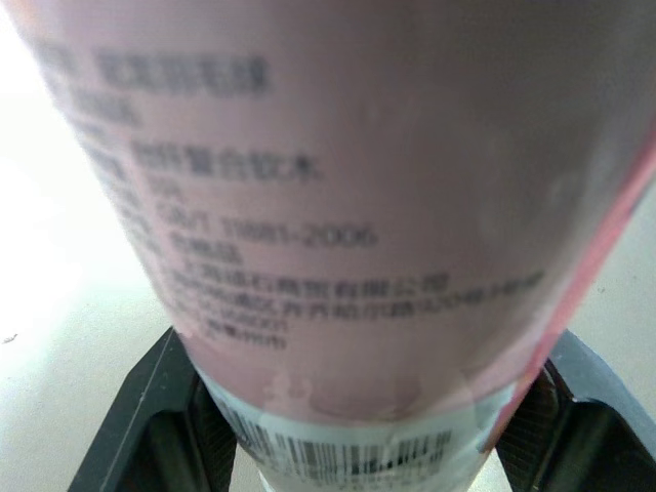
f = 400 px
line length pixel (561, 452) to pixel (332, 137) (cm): 6.1
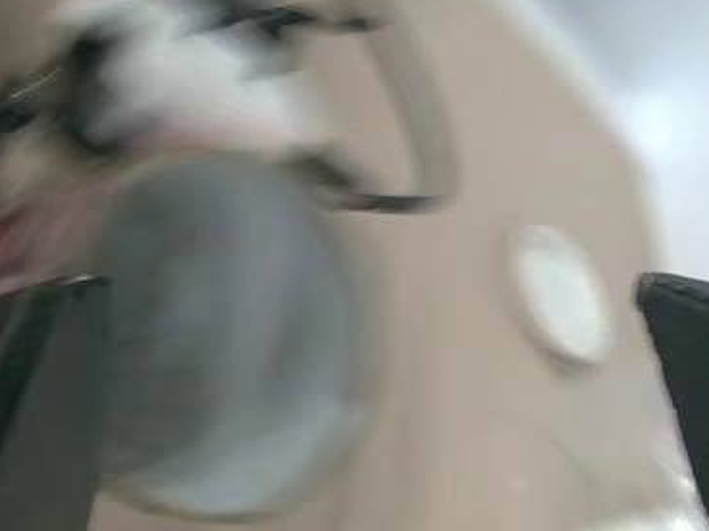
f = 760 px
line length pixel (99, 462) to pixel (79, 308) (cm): 2.0
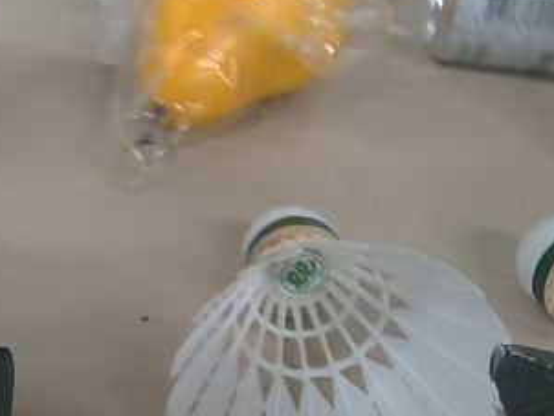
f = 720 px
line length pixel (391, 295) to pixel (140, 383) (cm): 7.0
